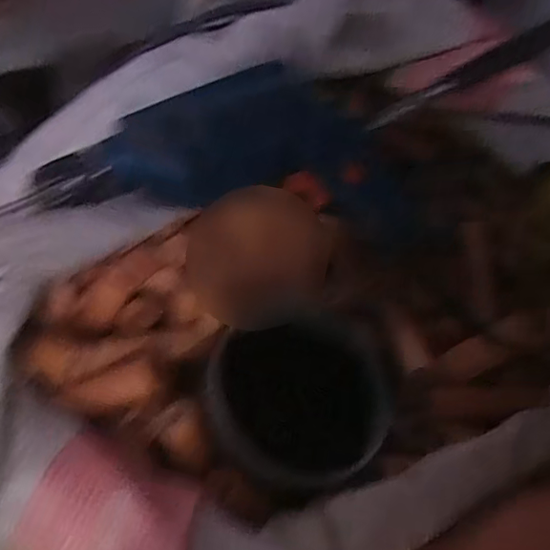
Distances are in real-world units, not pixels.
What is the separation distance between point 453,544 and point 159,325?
0.703ft

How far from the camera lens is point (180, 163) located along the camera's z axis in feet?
1.322

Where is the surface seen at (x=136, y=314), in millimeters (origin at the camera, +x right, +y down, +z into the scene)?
(-96, 27, 373)

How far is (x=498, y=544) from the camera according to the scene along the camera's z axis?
1.003ft

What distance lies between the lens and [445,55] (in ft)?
1.596

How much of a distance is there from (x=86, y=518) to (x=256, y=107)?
0.299 m

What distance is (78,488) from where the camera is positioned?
267 mm

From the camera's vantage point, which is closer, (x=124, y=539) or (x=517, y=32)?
(x=124, y=539)

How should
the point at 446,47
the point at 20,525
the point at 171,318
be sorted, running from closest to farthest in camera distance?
the point at 20,525 → the point at 171,318 → the point at 446,47

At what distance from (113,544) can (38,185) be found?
0.776 ft

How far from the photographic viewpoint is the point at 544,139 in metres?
0.463

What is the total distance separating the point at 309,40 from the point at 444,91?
125 millimetres

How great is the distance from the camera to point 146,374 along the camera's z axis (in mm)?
319

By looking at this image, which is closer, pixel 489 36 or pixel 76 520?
pixel 76 520

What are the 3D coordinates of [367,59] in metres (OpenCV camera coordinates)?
(0.075, -0.179, 0.473)

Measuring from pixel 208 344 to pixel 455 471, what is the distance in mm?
161

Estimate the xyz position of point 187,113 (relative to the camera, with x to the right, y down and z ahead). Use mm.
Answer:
(-65, -119, 404)

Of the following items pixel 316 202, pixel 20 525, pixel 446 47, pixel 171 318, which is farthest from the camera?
pixel 446 47

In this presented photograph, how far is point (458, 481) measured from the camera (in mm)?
317

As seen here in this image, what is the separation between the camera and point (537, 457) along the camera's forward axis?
337 mm

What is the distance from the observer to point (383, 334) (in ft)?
1.248

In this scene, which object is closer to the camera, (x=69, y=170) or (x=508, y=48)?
(x=69, y=170)

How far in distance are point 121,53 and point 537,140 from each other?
0.346 meters
